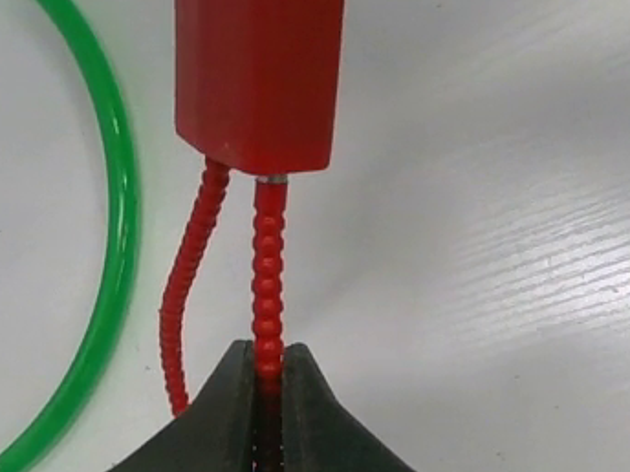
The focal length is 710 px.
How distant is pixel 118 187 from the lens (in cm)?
27.6

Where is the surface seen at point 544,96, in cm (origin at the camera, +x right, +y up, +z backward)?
(7.5, 4.6, -23.9)

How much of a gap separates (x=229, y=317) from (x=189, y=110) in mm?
154

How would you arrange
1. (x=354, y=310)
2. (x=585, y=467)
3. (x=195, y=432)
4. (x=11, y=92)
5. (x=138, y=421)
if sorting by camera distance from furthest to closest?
(x=11, y=92) > (x=138, y=421) > (x=354, y=310) > (x=585, y=467) > (x=195, y=432)

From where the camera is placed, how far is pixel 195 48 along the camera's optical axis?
0.372ft

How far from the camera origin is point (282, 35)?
0.335 feet

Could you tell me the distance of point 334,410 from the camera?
102 millimetres

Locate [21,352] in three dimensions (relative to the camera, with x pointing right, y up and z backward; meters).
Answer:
(-0.124, -0.049, -0.292)

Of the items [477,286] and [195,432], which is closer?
[195,432]

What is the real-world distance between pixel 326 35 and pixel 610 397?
0.544 feet

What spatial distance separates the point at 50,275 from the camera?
29.2 centimetres

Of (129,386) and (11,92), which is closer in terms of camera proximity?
(129,386)

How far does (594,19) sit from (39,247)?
228mm

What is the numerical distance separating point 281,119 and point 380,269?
0.147 m

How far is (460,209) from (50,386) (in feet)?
0.584

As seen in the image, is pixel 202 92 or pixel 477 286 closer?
pixel 202 92

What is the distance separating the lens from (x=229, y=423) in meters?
0.097

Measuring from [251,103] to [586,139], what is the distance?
0.528ft

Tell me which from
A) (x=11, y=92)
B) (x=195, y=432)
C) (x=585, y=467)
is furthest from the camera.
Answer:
(x=11, y=92)

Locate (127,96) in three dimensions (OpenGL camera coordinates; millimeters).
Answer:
(-77, 57, -290)

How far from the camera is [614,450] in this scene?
218 mm

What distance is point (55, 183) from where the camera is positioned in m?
0.297

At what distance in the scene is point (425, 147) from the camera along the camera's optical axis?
248mm
